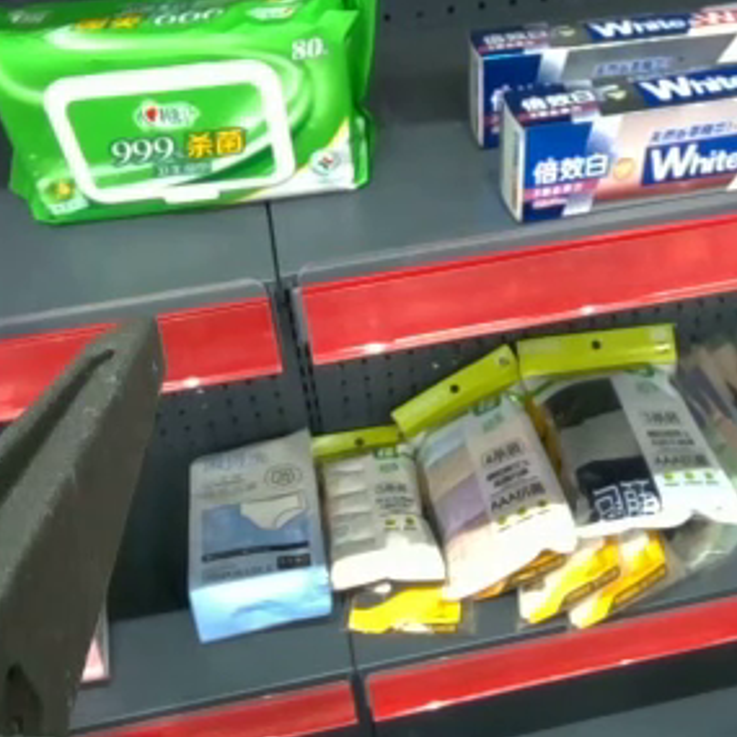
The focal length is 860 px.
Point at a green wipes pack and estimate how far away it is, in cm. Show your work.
Location: (177, 99)
Edge pixels: (2, 118), (364, 81)
Size in the image = √((364 - 2)² + (118 - 81)²) = 364 px
True size ≈ 18.2 cm
Distance from the camera = focal length · true size / size in the image = 860 · 18.2 / 364 = 43.0 cm
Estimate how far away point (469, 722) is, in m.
0.962
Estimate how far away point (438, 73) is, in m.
0.589
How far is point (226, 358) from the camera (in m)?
0.427
